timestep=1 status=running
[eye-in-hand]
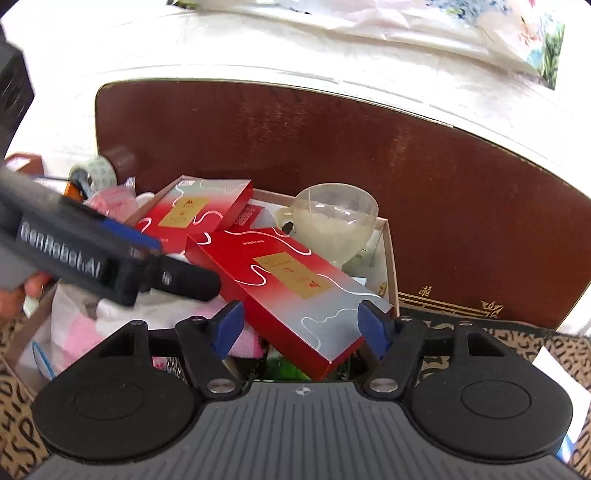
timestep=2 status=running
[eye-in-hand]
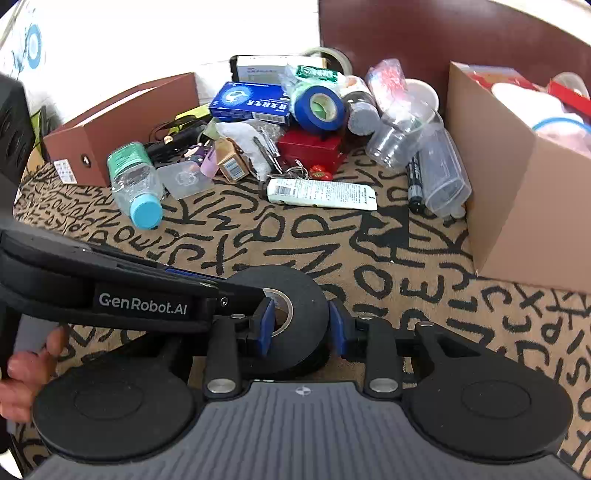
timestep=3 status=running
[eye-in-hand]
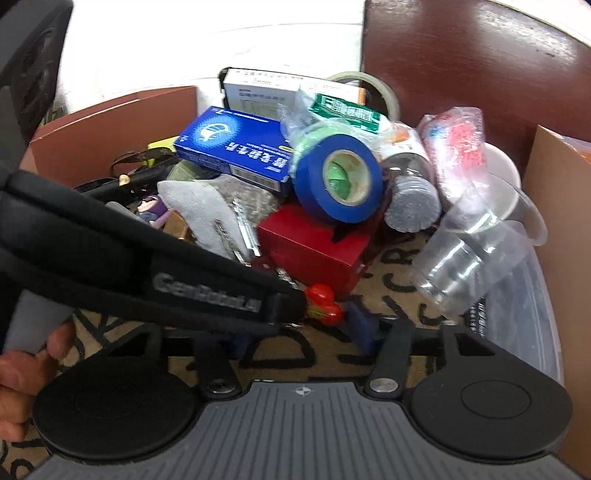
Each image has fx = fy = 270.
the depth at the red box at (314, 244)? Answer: About 165 millimetres.
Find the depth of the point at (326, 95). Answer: About 183 millimetres.
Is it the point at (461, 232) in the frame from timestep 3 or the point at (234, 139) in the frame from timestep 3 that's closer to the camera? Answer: The point at (461, 232) in the frame from timestep 3.
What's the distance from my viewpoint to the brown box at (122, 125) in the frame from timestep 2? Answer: About 328 millimetres.
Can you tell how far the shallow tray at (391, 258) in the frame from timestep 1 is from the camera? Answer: About 244 millimetres.
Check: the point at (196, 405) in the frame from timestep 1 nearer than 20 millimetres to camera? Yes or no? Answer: No.
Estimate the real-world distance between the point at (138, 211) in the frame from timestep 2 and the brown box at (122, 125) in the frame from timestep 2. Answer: About 228 millimetres.
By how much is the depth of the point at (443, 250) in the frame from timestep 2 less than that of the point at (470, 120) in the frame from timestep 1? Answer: 54 millimetres.
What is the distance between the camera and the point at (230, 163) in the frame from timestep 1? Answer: About 316 millimetres.
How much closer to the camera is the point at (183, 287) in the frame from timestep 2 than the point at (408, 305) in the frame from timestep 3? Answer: 76 millimetres.
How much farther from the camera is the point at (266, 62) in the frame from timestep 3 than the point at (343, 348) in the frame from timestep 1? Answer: 176 millimetres.
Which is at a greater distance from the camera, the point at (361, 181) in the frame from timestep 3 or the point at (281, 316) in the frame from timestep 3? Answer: The point at (361, 181) in the frame from timestep 3.
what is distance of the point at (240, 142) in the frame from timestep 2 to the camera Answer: About 277 millimetres.
